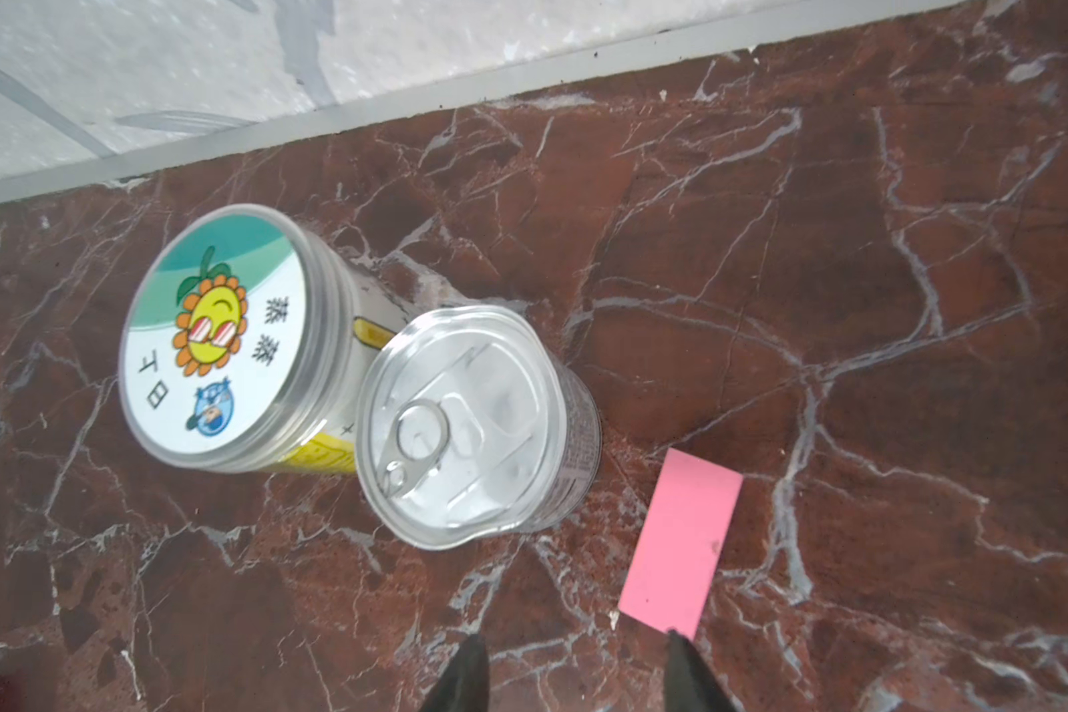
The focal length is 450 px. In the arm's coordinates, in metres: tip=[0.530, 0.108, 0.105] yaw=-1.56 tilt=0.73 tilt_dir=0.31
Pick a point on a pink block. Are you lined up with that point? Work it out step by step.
Pink block: at (680, 541)
Spot straight below the gripper: (630, 588)
Offset right in the image ~ 0.019 m
Offset up in the image ~ 0.017 m
Image right, in the arm's axes = (cos(yaw), sin(yaw)) = (cos(-1.56), sin(-1.56)) = (0.011, -1.000)
Image up, in the arm's axes = (-sin(yaw), cos(yaw)) = (1.000, 0.011)
Move = offset right * image right + offset up * image up = 0.019 * (0.011, -1.000) + 0.017 * (1.000, 0.011) = (0.017, -0.019) m
Target = tip + move = (0.530, 0.108) + (0.017, -0.019) = (0.547, 0.089) m
Distance to move = sqrt(0.017**2 + (-0.019)**2) = 0.025 m
Lined up (within 0.02 m)? 0.025 >= 0.02, so no
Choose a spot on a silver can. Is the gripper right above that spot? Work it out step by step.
Silver can: at (463, 422)
Spot straight below the gripper: (630, 588)
Offset right in the image ~ -0.045 m
Offset up in the image ~ 0.052 m
Image right, in the arm's axes = (cos(yaw), sin(yaw)) = (cos(-1.56), sin(-1.56)) = (0.011, -1.000)
Image up, in the arm's axes = (-sin(yaw), cos(yaw)) = (1.000, 0.011)
Move = offset right * image right + offset up * image up = -0.045 * (0.011, -1.000) + 0.052 * (1.000, 0.011) = (0.052, 0.046) m
Target = tip + move = (0.530, 0.108) + (0.052, 0.046) = (0.582, 0.154) m
Distance to move = sqrt(0.052**2 + 0.046**2) = 0.069 m
Lined up (within 0.02 m)? 0.069 >= 0.02, so no
